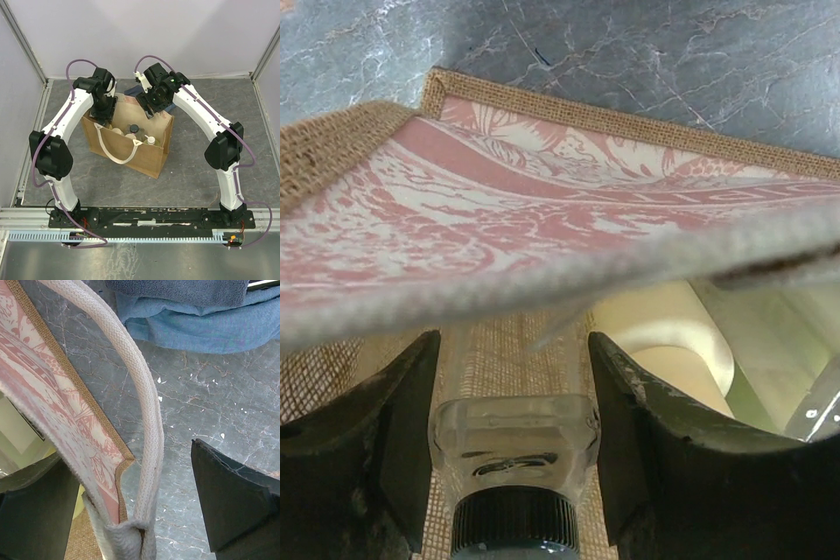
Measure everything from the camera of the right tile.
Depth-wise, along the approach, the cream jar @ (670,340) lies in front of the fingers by 0.011 m.
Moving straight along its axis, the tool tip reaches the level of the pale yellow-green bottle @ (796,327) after 0.007 m.
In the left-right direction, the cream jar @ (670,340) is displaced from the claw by 0.058 m to the right.
